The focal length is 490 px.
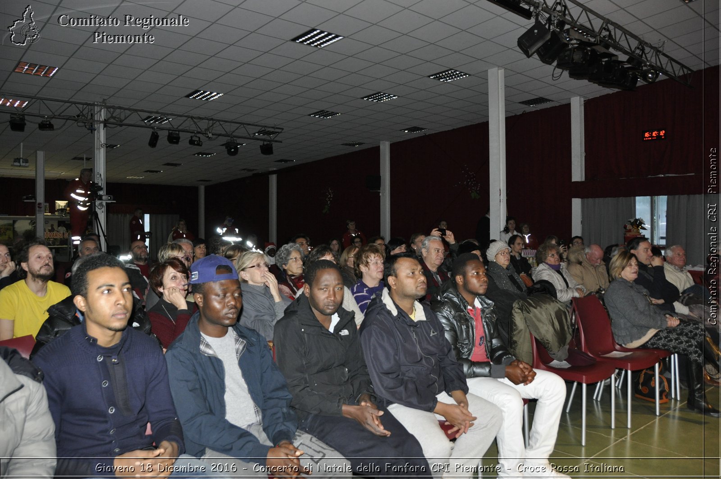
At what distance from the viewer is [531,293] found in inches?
168

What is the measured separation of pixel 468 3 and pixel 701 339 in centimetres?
419

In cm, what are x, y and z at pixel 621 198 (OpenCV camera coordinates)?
(492, -77, 927)

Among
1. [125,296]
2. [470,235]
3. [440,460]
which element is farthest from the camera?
[470,235]

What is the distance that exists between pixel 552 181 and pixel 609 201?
123 cm

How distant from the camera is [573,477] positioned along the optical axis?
2.85 meters

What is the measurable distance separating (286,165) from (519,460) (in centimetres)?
1558

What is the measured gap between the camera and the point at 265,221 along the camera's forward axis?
63.0 feet

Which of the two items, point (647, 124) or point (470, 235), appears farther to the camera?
point (470, 235)

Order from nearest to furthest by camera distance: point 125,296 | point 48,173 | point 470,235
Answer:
1. point 125,296
2. point 470,235
3. point 48,173

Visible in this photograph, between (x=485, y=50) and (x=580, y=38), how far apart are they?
1.49 metres

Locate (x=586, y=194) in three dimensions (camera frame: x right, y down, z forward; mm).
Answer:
(4427, -872, 9602)

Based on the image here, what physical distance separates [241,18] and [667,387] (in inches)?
235

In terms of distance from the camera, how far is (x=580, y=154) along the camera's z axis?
32.2 feet

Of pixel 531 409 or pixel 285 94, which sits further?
pixel 285 94

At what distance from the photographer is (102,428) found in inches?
69.7

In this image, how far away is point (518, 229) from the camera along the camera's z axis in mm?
10703

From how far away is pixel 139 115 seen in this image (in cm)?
995

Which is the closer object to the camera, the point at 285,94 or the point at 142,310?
the point at 142,310

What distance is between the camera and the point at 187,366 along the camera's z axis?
2.01m

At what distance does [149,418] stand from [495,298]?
2.71m

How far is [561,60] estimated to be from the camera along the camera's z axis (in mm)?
5898

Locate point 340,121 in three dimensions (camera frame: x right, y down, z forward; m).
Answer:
(-0.45, -2.68, 11.18)
